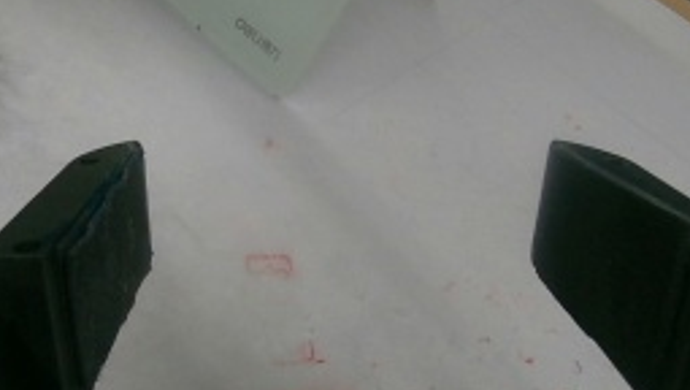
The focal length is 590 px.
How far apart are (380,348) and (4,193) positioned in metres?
0.110

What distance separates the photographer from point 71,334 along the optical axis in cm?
6.7

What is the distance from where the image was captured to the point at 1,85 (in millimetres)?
170

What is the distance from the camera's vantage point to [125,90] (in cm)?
18.6

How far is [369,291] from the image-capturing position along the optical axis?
0.575ft

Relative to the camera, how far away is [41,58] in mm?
182

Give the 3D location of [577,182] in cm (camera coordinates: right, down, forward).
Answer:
(3.6, -0.2, 9.4)

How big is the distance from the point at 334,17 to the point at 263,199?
0.207 feet

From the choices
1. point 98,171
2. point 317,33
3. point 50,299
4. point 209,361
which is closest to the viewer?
point 50,299

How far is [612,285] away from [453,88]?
17.5cm

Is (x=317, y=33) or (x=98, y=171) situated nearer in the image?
(x=98, y=171)

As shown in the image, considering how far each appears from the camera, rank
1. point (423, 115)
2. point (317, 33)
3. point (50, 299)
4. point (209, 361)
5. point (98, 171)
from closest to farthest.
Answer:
1. point (50, 299)
2. point (98, 171)
3. point (209, 361)
4. point (317, 33)
5. point (423, 115)

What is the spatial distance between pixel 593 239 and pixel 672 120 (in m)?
0.249

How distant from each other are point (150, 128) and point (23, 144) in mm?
37

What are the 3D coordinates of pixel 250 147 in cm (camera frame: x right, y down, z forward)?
(-3.1, -1.6, 19.1)

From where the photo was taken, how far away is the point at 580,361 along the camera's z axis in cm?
18.9

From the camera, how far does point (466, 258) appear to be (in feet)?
0.645

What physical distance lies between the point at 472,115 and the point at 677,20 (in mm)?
224

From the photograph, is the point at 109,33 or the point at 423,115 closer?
the point at 109,33

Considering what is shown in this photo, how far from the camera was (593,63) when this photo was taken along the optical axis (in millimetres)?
308

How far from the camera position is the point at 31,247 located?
6.4 cm

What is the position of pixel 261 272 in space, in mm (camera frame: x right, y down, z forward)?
(-24, 21, 165)

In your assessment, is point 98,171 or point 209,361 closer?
point 98,171
